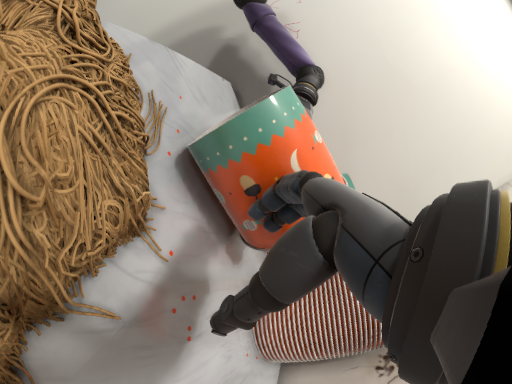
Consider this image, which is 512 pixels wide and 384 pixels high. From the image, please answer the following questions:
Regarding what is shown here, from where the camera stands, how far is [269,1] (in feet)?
1.321

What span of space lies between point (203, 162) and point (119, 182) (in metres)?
0.115

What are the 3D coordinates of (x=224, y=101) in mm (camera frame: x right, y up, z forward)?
(-70, 202, 403)

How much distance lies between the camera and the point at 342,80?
44.5 centimetres

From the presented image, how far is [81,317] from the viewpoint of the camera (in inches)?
2.55

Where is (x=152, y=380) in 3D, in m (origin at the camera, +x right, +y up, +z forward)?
(-0.077, -0.140, 0.082)

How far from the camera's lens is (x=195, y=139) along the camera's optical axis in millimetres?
252

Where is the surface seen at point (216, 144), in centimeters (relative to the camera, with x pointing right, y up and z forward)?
(-3.6, 4.3, 17.3)

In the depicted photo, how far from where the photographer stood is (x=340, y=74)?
1.446 feet

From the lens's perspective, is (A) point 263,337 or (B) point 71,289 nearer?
(B) point 71,289

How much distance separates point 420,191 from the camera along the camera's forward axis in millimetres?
474

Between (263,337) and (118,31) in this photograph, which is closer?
(118,31)

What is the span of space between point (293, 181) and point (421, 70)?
0.646 meters

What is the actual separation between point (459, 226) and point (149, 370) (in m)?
0.183

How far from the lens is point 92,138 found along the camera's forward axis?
6.5 centimetres

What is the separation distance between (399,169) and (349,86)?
0.283 meters

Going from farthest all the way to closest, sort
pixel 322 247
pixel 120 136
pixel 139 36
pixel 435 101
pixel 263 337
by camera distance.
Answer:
1. pixel 435 101
2. pixel 263 337
3. pixel 139 36
4. pixel 120 136
5. pixel 322 247

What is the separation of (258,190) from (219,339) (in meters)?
0.170

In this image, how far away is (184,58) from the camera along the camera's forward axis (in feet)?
0.880

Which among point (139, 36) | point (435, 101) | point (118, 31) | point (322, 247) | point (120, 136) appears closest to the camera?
point (322, 247)

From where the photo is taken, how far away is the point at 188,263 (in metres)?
0.176

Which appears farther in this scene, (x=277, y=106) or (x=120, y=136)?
(x=277, y=106)

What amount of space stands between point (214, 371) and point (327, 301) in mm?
168
